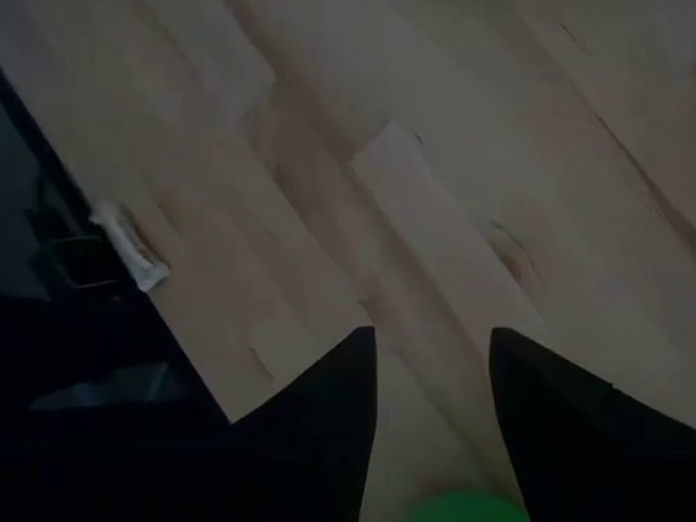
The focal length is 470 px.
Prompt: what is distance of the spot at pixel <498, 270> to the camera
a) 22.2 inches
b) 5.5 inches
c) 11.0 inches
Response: c)

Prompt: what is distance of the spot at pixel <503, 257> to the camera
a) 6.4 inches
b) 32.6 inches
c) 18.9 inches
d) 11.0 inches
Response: d)

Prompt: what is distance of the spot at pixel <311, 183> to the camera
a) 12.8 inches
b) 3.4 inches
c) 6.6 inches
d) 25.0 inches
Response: a)

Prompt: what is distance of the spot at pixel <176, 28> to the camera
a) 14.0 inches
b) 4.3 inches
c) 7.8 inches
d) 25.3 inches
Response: a)

